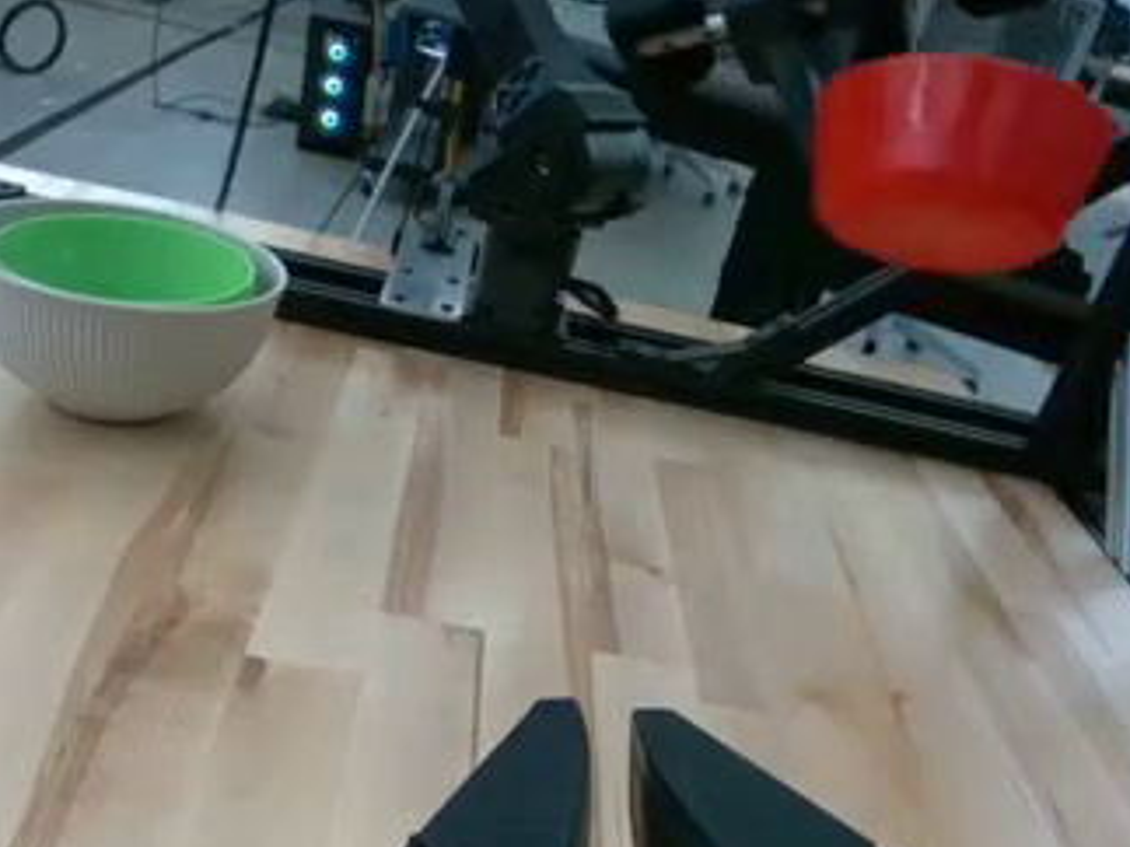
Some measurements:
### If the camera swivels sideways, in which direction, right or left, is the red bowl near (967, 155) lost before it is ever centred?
left

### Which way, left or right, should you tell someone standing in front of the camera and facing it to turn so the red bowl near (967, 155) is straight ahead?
left

